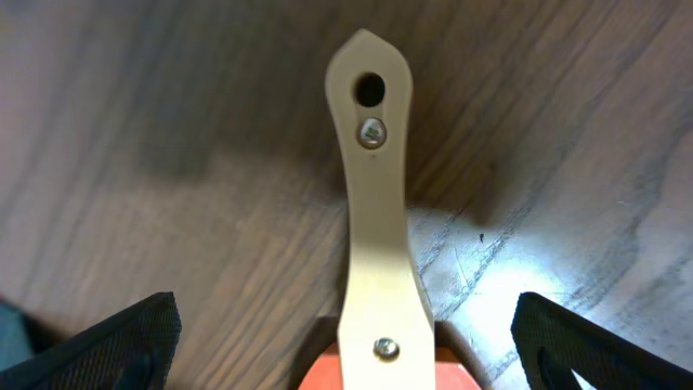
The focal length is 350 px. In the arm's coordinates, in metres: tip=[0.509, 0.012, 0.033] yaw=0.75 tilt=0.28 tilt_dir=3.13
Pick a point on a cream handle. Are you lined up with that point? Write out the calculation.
Cream handle: pixel (386, 314)
Where the gripper would land: (358, 280)
Offset right in the picture ≈ 0.010 m
Offset up in the picture ≈ -0.012 m
Picture right, in the arm's axes = (cos(yaw), sin(yaw)) = (cos(0.75), sin(0.75)) = (0.732, 0.682)
Picture up, in the arm's axes = (-sin(yaw), cos(yaw)) = (-0.682, 0.732)
Move = offset right * picture right + offset up * picture up = 0.010 * (0.732, 0.682) + (-0.012) * (-0.682, 0.732) = (0.016, -0.002) m
New position = tip + move = (0.509, 0.012) + (0.016, -0.002) = (0.525, 0.010) m
Distance to move = sqrt(0.016^2 + (-0.002)^2) = 0.016 m
Lined up (within 0.02 m)? 0.016 < 0.02, so yes
